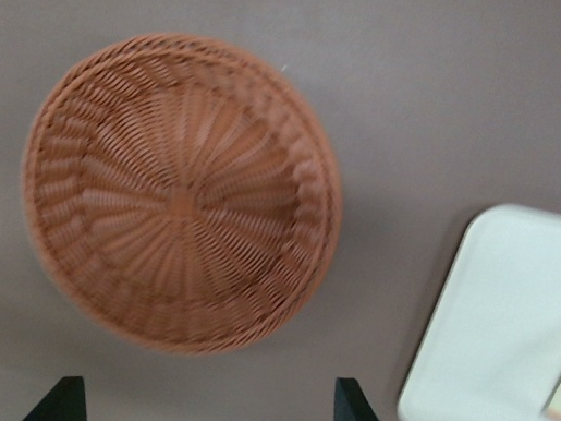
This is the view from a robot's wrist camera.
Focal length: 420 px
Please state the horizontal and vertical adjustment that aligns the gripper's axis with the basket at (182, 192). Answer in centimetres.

left: 5 centimetres; up: 6 centimetres

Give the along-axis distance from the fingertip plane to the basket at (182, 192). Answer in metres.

approximately 0.27 metres

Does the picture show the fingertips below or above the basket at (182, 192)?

below

